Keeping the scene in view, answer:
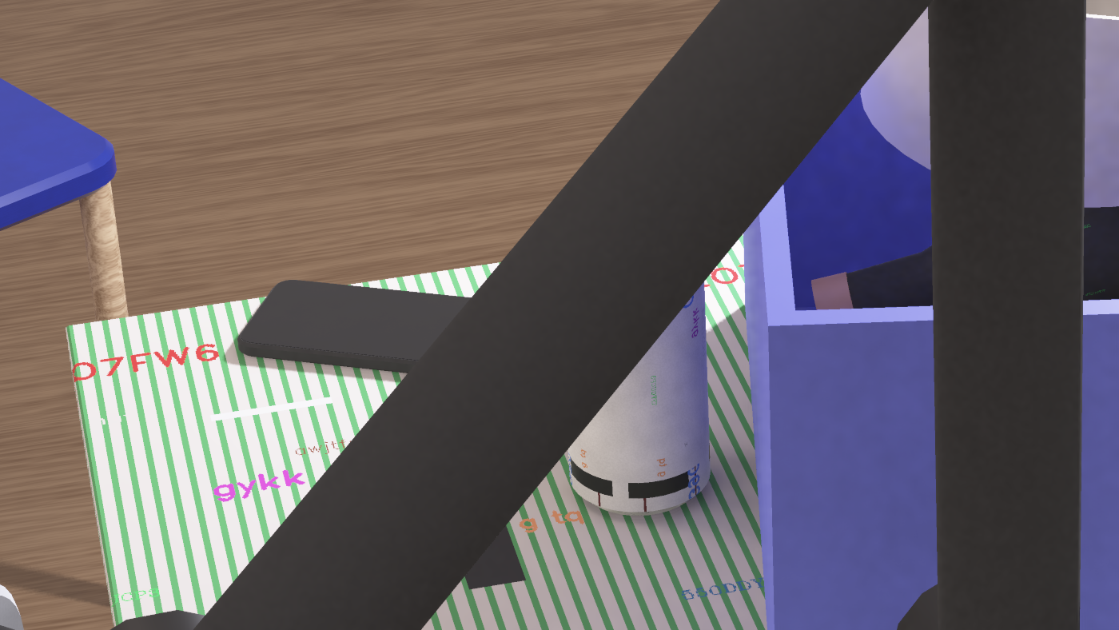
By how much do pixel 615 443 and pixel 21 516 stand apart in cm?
167.3

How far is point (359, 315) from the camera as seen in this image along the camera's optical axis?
171.9 centimetres

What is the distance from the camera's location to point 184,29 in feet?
13.26

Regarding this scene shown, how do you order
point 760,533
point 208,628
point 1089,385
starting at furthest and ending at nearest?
1. point 760,533
2. point 1089,385
3. point 208,628

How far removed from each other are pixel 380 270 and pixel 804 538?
219.6cm

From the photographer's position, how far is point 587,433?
153.8cm

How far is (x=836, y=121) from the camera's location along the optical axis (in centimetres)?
166.0

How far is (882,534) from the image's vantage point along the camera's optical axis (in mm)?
1317

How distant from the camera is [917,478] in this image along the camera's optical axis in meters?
1.30

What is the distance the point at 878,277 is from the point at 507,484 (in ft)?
2.12

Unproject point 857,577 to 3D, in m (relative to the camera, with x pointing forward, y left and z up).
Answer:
(1.328, -0.120, -0.106)

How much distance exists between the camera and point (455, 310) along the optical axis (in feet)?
5.64

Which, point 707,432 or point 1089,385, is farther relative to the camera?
point 707,432

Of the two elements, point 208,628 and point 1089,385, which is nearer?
point 208,628

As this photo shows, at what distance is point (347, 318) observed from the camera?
1.72 meters

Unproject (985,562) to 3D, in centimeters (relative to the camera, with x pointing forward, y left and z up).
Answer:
(115.2, -14.9, -8.7)

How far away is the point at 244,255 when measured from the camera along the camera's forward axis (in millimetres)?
3536

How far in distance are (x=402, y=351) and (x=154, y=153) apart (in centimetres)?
211.7

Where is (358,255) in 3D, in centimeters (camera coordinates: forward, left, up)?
(352.3, 21.5, 6.4)

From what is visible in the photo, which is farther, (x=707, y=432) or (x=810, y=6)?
(x=707, y=432)

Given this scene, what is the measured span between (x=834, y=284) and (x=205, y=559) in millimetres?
324

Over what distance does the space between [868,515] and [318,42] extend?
274.2 cm

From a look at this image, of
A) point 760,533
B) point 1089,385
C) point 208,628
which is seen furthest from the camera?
point 760,533
